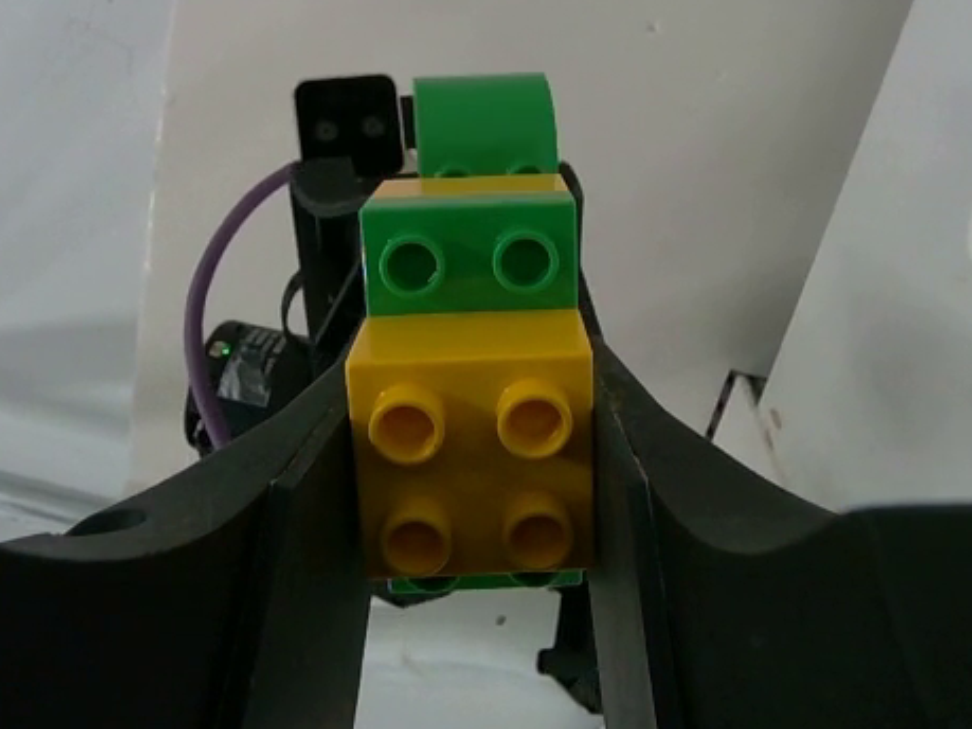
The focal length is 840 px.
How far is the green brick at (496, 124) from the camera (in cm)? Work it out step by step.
True span ≈ 2.9 cm
Endpoints: (417, 128), (554, 122)
Apparent span = √((554 − 417)² + (128 − 122)²) = 137 px
Depth = focal length × true span / apparent span = 840 × 2.9 / 137 = 17.8 cm
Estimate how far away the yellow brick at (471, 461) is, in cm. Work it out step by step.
True span ≈ 3.5 cm
Endpoints: (467, 314), (475, 573)
Apparent span = √((475 − 467)² + (573 − 314)²) = 259 px
Depth = focal length × true span / apparent span = 840 × 3.5 / 259 = 11.4 cm
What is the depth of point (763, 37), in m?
0.656
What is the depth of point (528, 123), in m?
0.175
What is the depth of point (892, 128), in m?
0.563
